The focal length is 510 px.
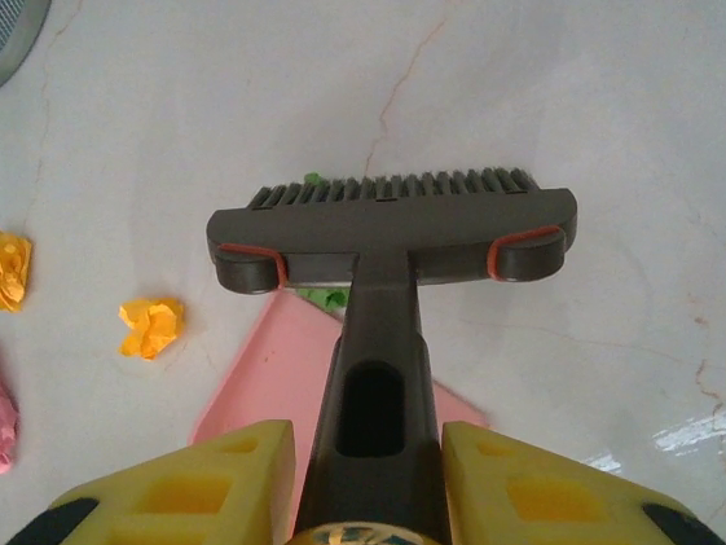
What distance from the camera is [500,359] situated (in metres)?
0.276

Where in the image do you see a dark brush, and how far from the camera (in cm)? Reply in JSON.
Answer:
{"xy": [395, 231], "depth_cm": 17.5}

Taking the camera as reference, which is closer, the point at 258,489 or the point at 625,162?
the point at 258,489

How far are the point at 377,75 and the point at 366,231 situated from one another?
0.497 feet

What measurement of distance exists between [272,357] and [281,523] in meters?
0.238

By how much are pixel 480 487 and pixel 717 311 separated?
23.5 centimetres

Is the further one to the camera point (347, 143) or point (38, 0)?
point (38, 0)

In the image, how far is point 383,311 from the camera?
0.410ft

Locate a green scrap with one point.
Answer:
(325, 298)

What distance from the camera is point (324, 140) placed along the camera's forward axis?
0.302 metres

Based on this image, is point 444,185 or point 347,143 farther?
point 347,143

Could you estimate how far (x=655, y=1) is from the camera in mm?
248

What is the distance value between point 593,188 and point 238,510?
0.248 metres

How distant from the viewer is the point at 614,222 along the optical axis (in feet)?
0.842

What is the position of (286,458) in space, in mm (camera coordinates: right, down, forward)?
(-13, 32, 87)

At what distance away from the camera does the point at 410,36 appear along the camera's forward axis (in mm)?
285

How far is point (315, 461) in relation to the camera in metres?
0.083

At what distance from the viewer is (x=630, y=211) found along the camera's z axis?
0.254 meters

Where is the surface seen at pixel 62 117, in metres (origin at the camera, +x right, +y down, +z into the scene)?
(-0.218, -0.113, 0.362)
